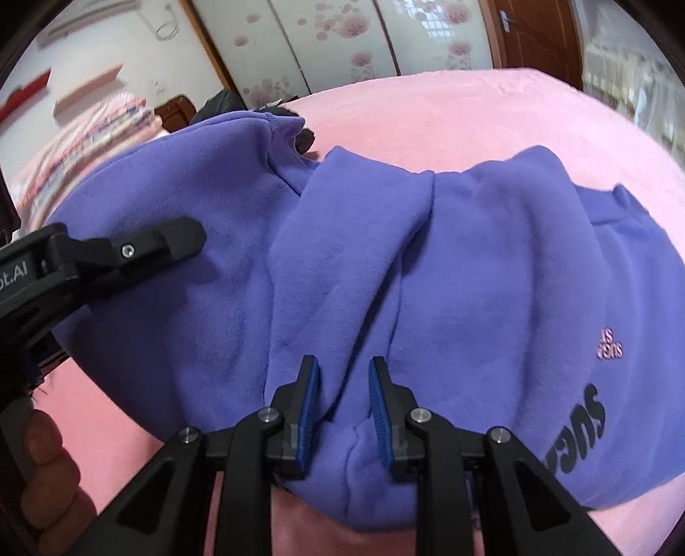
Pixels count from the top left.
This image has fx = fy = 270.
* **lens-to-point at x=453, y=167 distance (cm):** 29
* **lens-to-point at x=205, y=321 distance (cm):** 11
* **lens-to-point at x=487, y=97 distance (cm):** 49
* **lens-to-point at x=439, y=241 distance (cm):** 16
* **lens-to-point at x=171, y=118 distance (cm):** 121
